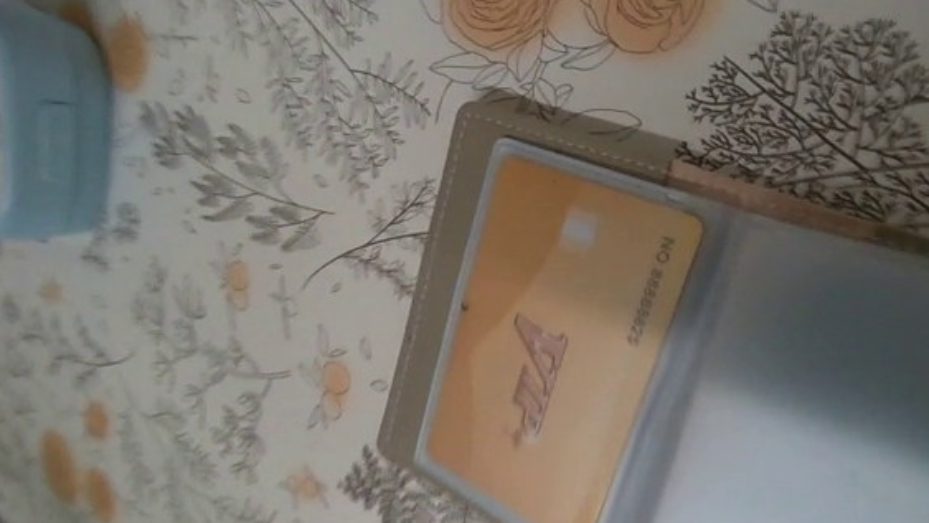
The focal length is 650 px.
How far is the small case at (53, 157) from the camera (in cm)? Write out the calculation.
Actual size ≈ 8.4 cm
Opposite edges: (53, 15), (53, 235)
Apparent size = 235 - 15 = 220 px
Distance = focal length * actual size / apparent size = 650 * 8.4 / 220 = 24.8 cm
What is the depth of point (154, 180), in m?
0.251
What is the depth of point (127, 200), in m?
0.263
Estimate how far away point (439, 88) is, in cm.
17.4
